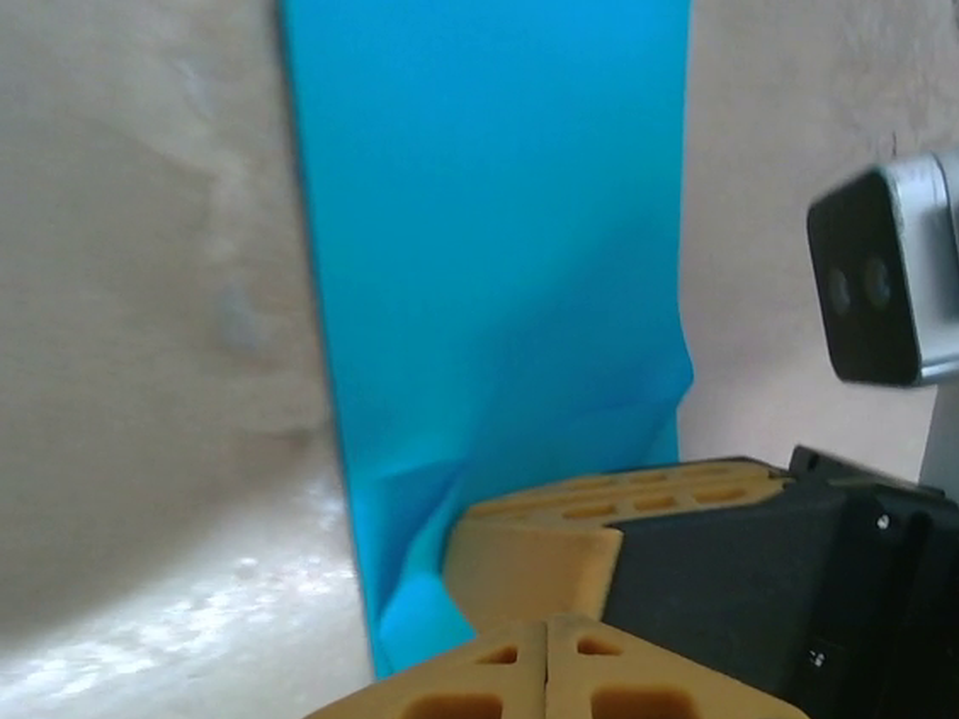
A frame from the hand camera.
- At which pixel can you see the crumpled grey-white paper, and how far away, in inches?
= Not visible.
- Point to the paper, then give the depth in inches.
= (493, 255), 5 inches
